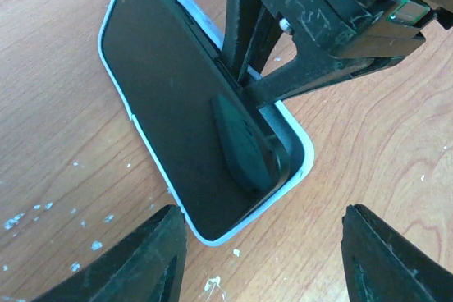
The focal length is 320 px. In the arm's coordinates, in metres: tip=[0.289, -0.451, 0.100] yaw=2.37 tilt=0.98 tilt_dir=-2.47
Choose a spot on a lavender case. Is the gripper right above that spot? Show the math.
Lavender case: pixel (297, 170)
Going straight down, the gripper lands at: (234, 256)
Error right in the image ≈ 0.019 m
Error up in the image ≈ 0.027 m
Image right, in the arm's axes = (cos(yaw), sin(yaw)) = (cos(2.37), sin(2.37)) = (-0.717, 0.697)
Image up, in the arm's axes = (-sin(yaw), cos(yaw)) = (-0.697, -0.717)
Move = error right × image right + error up × image up = 0.019 × (-0.717, 0.697) + 0.027 × (-0.697, -0.717) = (-0.032, -0.006) m
Target = tip + move = (0.289, -0.451) + (-0.032, -0.006) = (0.257, -0.457) m
Distance to move = √((-0.032)² + (-0.006)²) = 0.033 m
Lined up (within 0.02 m)? 0.033 ≥ 0.02, so no
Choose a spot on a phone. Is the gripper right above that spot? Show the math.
Phone: pixel (176, 120)
Going straight down, the gripper lands at: (234, 256)
Error right in the image ≈ -0.035 m
Error up in the image ≈ 0.059 m
Image right, in the arm's axes = (cos(yaw), sin(yaw)) = (cos(2.37), sin(2.37)) = (-0.717, 0.697)
Image up, in the arm's axes = (-sin(yaw), cos(yaw)) = (-0.697, -0.717)
Move = error right × image right + error up × image up = -0.035 × (-0.717, 0.697) + 0.059 × (-0.697, -0.717) = (-0.016, -0.067) m
Target = tip + move = (0.289, -0.451) + (-0.016, -0.067) = (0.273, -0.518) m
Distance to move = √((-0.016)² + (-0.067)²) = 0.069 m
Lined up (within 0.02 m)? 0.069 ≥ 0.02, so no
